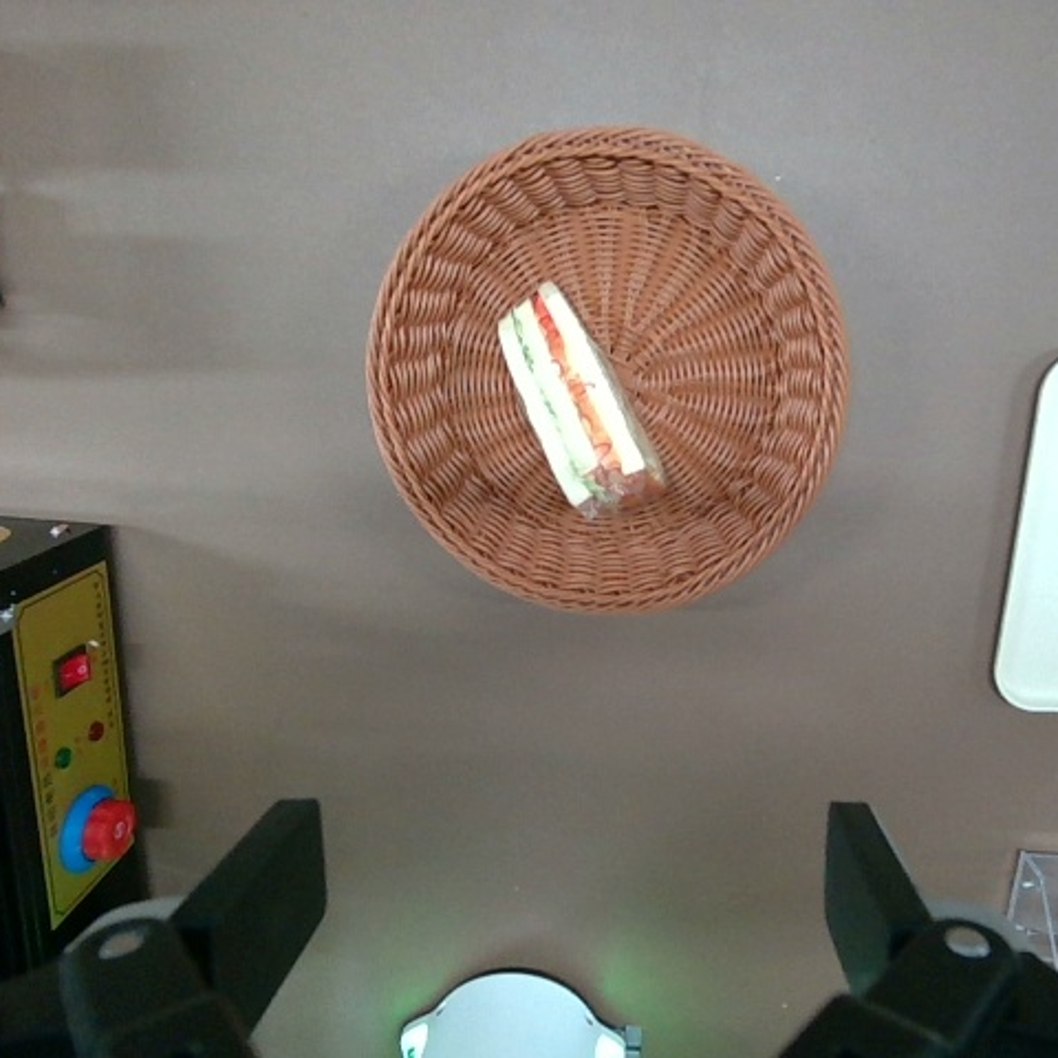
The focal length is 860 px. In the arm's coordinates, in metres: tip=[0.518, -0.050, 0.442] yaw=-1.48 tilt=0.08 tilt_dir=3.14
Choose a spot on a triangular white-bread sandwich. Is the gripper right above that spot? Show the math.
Triangular white-bread sandwich: at (602, 457)
Spot straight below the gripper: (623, 496)
Error right in the image ~ -0.011 m
Error up in the image ~ 0.021 m
Image right, in the arm's axes = (cos(yaw), sin(yaw)) = (cos(-1.48), sin(-1.48)) = (0.091, -0.996)
Image up, in the arm's axes = (-sin(yaw), cos(yaw)) = (0.996, 0.091)
Move = error right * image right + error up * image up = -0.011 * (0.091, -0.996) + 0.021 * (0.996, 0.091) = (0.020, 0.013) m
Goal = tip + move = (0.518, -0.050) + (0.020, 0.013) = (0.538, -0.037) m
Length of the move = sqrt(0.020**2 + 0.013**2) = 0.024 m
Lined up (within 0.02 m)? 0.024 >= 0.02, so no
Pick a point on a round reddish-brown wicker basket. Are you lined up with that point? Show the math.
Round reddish-brown wicker basket: at (691, 274)
Spot straight below the gripper: (623, 496)
Error right in the image ~ 0.042 m
Error up in the image ~ 0.123 m
Image right, in the arm's axes = (cos(yaw), sin(yaw)) = (cos(-1.48), sin(-1.48)) = (0.091, -0.996)
Image up, in the arm's axes = (-sin(yaw), cos(yaw)) = (0.996, 0.091)
Move = error right * image right + error up * image up = 0.042 * (0.091, -0.996) + 0.123 * (0.996, 0.091) = (0.126, -0.031) m
Goal = tip + move = (0.518, -0.050) + (0.126, -0.031) = (0.644, -0.081) m
Length of the move = sqrt(0.126**2 + (-0.031)**2) = 0.130 m
Lined up (within 0.02 m)? 0.130 >= 0.02, so no
